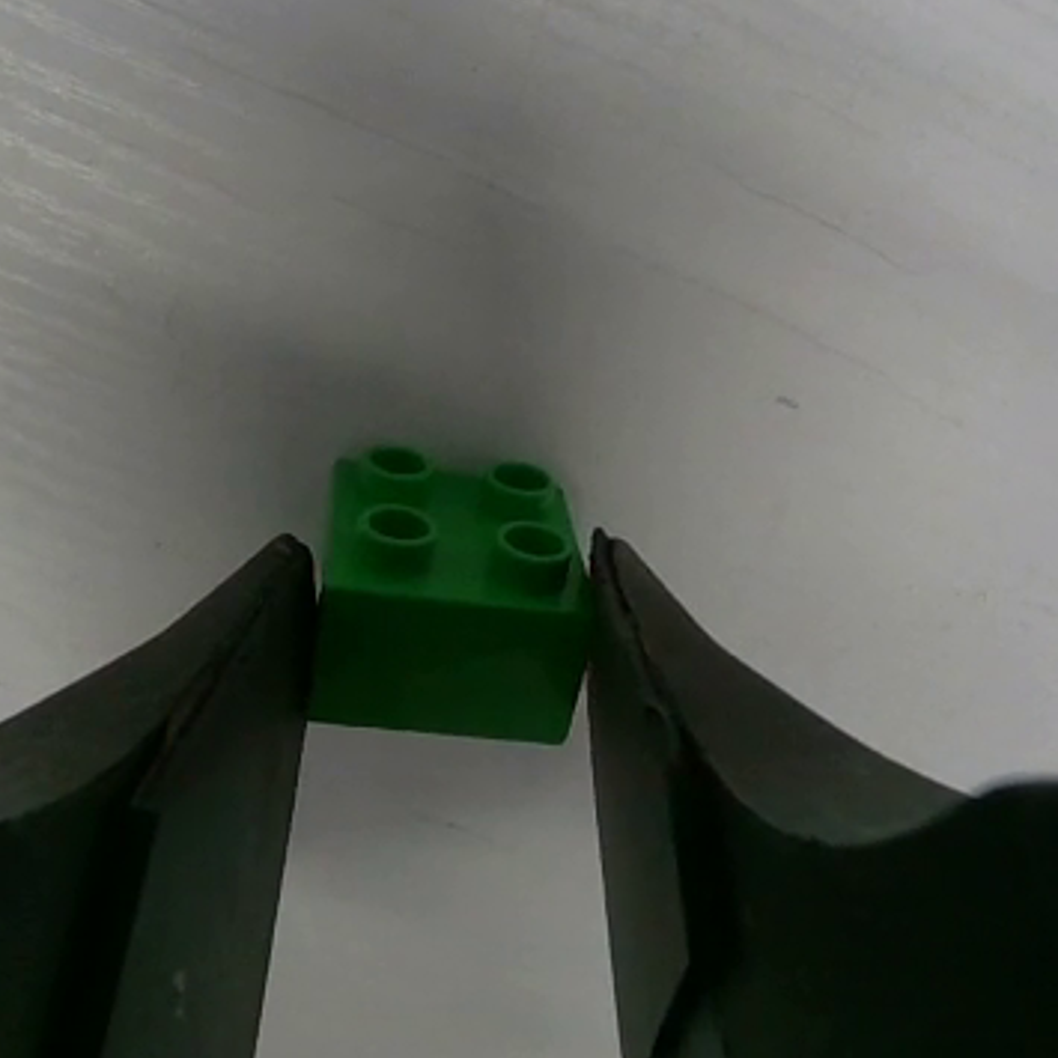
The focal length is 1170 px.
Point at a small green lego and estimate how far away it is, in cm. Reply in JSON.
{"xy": [451, 597], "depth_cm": 13.0}
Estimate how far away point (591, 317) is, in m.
0.152
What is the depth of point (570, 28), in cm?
13.6
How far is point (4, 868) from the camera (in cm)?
5.4
